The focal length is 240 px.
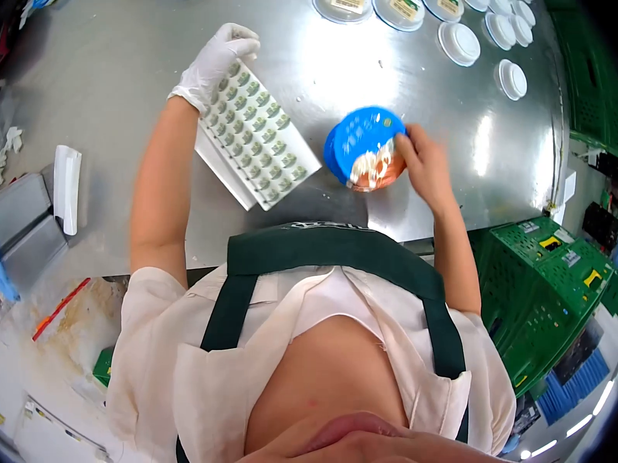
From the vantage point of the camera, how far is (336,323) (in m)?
0.181

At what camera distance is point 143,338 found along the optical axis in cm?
15.0

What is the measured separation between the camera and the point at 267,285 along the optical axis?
0.217m

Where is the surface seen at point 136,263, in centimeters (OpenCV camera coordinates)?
(-20.6, 3.8, 23.0)

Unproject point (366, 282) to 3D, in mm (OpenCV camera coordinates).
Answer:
(58, 51, 231)

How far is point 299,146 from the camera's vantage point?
11.19 inches

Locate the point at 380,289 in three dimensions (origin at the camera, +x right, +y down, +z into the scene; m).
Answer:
(0.072, 0.058, 0.228)

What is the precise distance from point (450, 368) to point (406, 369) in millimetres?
56

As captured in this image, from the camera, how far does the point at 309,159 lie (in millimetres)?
288

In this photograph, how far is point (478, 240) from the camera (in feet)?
2.035

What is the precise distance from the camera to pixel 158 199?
0.764 feet

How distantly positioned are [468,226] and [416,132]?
387 mm

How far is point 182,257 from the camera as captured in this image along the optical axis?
29.9 centimetres

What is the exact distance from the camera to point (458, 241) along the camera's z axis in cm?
29.5
